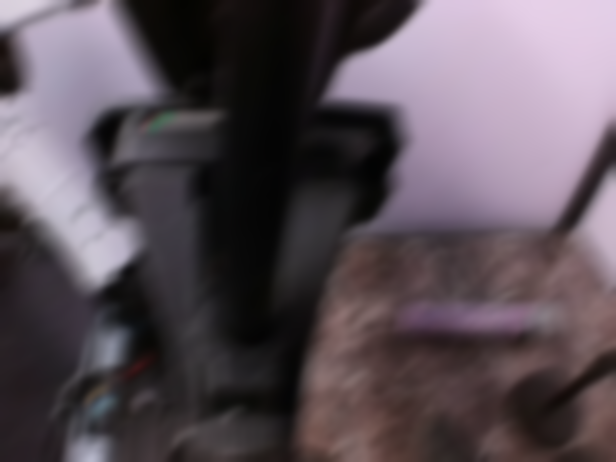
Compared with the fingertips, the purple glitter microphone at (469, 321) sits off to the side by 18.7 cm to the right.
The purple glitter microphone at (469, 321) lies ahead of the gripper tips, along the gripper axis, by 31.3 cm.
